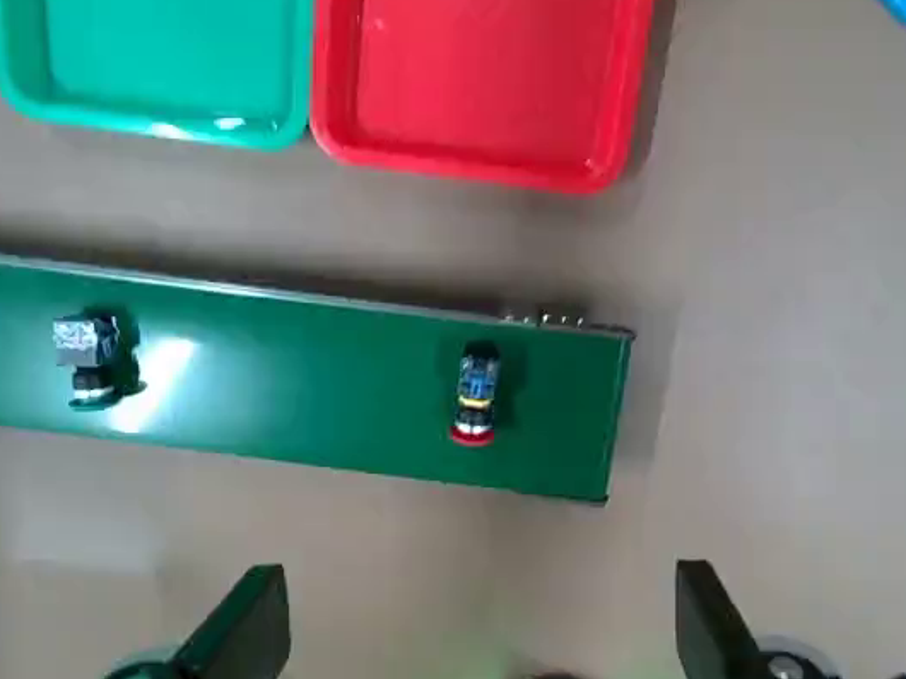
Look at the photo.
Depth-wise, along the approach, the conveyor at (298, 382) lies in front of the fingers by 407 mm.
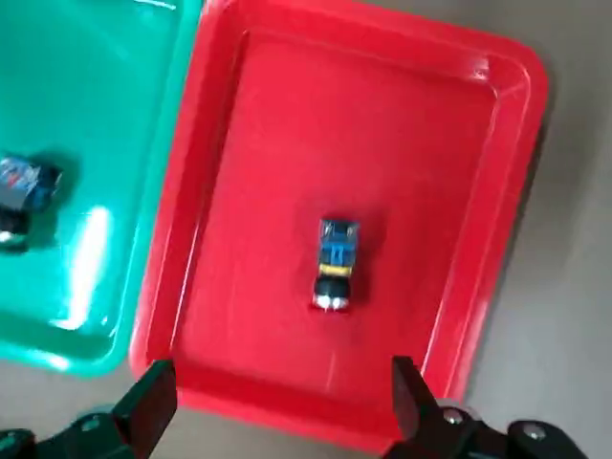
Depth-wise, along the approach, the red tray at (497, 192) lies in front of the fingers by 132 mm.
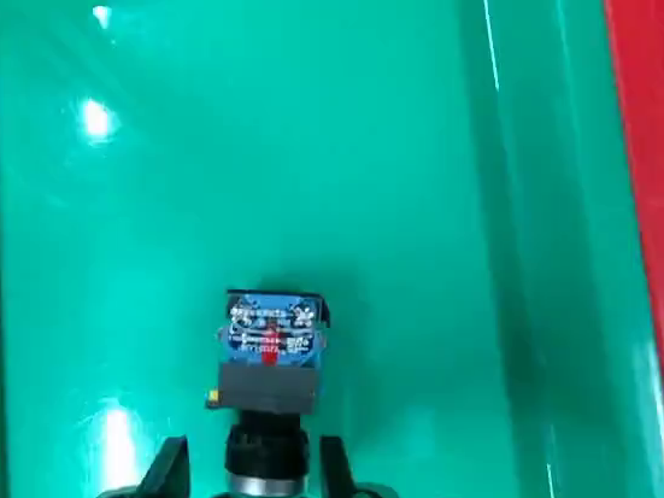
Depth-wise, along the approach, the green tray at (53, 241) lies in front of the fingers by 49 mm.
